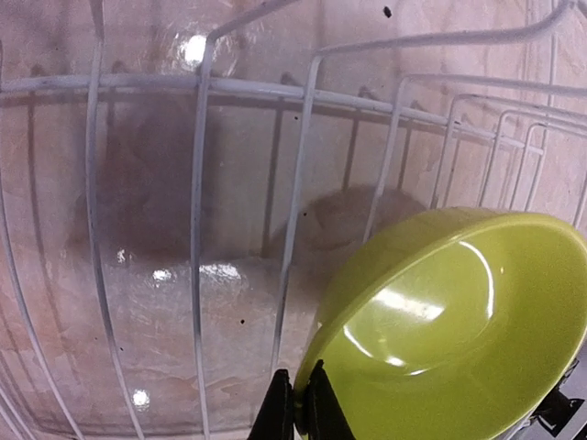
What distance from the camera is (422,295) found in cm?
13.6

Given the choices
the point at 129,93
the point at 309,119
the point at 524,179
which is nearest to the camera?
the point at 129,93

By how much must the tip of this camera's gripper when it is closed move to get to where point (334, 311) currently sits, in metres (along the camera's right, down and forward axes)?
(0.009, -0.028, -0.016)

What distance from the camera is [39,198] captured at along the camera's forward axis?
0.301 feet

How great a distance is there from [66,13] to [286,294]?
0.14 meters

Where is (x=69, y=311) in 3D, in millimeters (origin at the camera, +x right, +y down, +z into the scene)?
(-94, 38, 109)

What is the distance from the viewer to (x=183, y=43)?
92mm

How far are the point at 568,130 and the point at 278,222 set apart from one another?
0.753 feet

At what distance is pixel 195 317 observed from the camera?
0.13m

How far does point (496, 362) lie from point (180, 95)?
17.8 cm

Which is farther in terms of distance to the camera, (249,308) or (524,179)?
(524,179)

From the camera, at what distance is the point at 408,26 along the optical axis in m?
0.11

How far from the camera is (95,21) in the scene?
7.9 cm

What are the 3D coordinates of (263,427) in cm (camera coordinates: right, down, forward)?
(-0.7, 4.7, 6.3)

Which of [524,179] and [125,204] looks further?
[524,179]

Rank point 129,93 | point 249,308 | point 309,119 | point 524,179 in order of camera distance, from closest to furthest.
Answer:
1. point 129,93
2. point 309,119
3. point 249,308
4. point 524,179

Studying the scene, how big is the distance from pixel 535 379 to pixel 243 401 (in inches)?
5.91

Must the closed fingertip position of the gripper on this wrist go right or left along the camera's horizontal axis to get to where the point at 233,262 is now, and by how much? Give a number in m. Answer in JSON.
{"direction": "left", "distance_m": 0.026}

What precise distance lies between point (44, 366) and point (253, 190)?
13.3 centimetres

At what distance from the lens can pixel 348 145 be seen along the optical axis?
12.5 cm

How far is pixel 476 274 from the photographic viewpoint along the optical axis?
0.13 m

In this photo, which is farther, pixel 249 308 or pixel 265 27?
pixel 249 308

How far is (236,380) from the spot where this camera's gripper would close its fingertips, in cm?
7.2

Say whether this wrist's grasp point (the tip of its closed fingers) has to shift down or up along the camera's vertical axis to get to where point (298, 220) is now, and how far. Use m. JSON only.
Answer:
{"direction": "up", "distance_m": 0.051}

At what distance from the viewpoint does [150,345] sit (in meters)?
0.13

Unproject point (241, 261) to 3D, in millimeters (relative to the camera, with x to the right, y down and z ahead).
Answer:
(-21, 16, 128)

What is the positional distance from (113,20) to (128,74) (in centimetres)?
2.1
